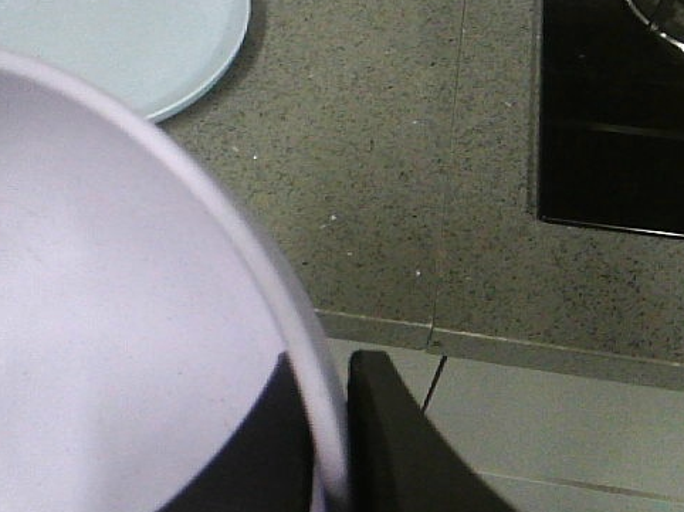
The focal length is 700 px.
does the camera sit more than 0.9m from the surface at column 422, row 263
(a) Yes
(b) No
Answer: b
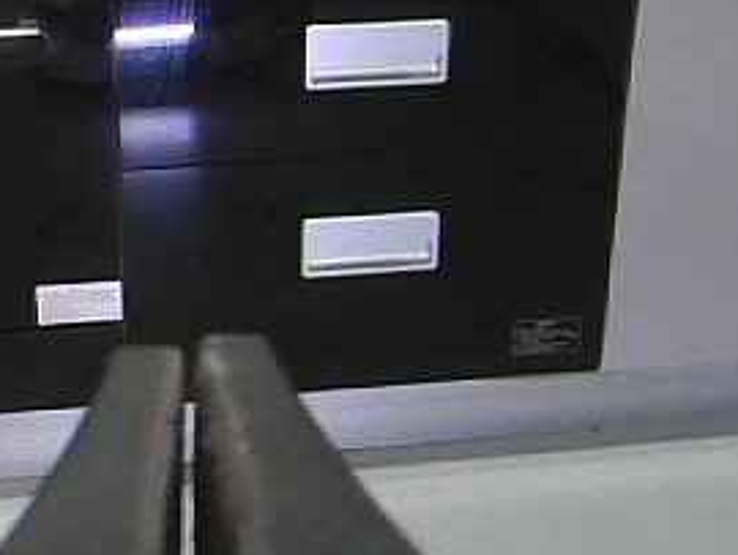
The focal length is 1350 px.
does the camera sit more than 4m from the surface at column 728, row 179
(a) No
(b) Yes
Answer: a
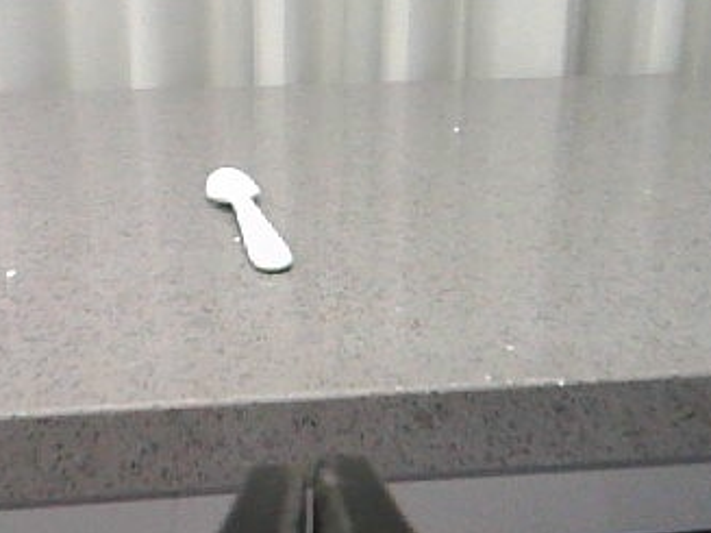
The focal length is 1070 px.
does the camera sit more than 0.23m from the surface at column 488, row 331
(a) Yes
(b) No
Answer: a
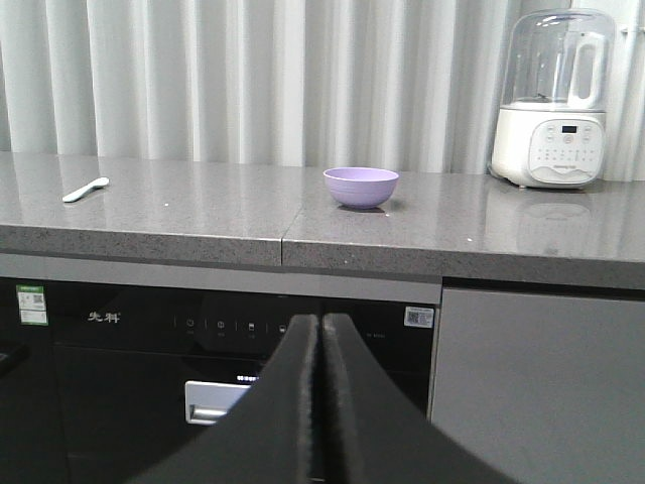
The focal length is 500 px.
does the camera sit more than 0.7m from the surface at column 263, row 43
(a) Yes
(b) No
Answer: a
